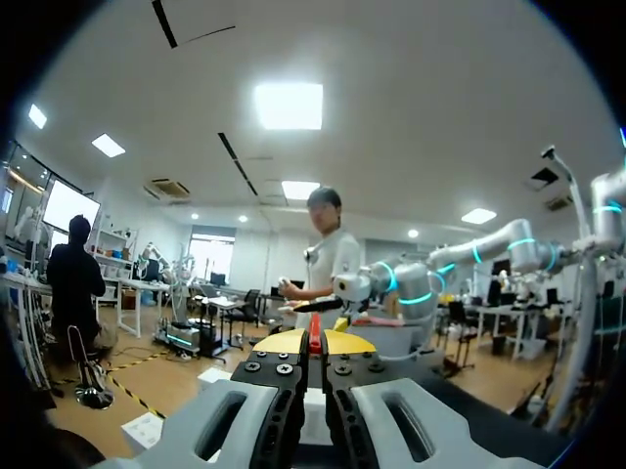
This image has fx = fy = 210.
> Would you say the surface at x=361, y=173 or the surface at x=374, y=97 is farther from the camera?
That would be the surface at x=361, y=173.
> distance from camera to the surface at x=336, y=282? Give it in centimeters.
The depth is 56 centimetres.
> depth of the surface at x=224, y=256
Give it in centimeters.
Somewhere near 509 centimetres.
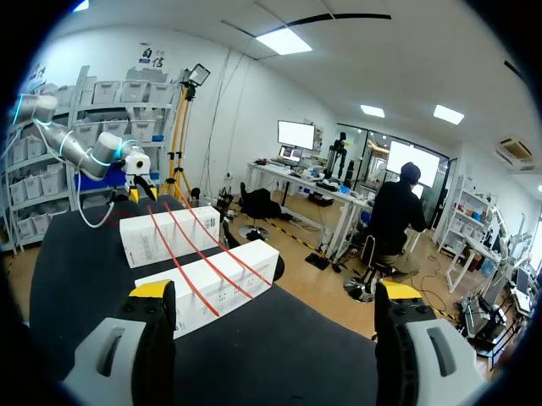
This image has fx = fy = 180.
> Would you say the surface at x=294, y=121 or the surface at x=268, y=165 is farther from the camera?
That would be the surface at x=294, y=121.
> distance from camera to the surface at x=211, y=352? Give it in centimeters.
The depth is 21 centimetres.
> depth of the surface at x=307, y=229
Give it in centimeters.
Somewhere near 252 centimetres.
